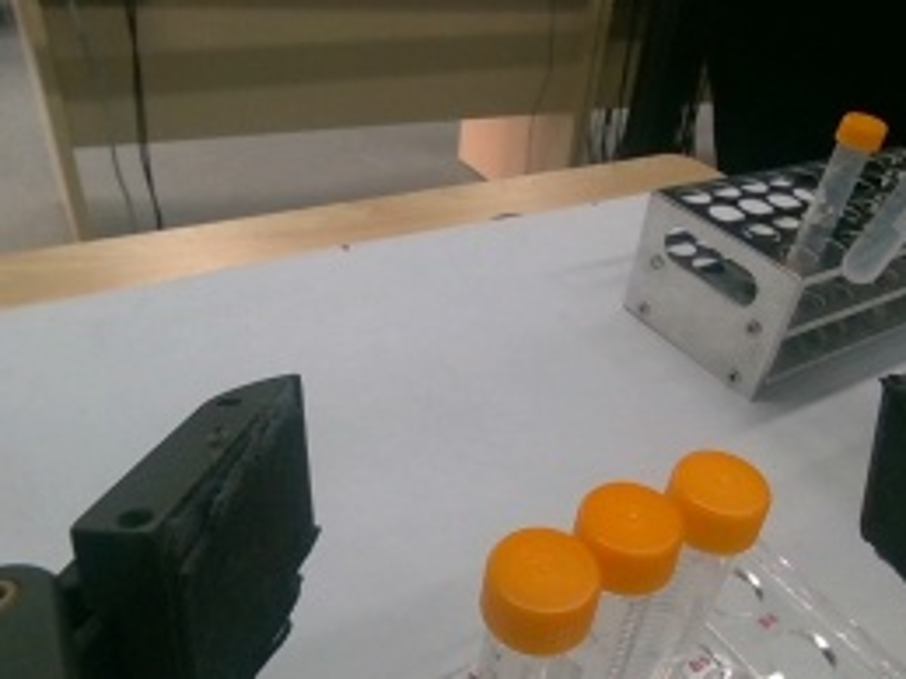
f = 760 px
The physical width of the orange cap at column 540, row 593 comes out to 2.0cm.
